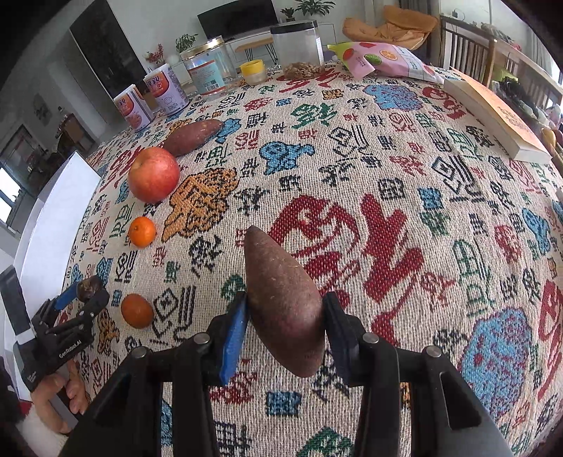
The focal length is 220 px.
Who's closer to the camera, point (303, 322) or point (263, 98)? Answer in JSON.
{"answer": "point (303, 322)"}

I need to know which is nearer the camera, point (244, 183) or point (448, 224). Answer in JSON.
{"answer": "point (448, 224)"}

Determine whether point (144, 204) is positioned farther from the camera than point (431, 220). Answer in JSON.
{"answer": true}

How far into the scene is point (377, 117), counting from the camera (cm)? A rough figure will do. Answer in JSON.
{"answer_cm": 21}

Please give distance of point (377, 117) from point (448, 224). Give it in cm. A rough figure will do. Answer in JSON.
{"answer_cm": 16}

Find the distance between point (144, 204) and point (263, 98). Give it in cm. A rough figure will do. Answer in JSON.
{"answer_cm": 24}

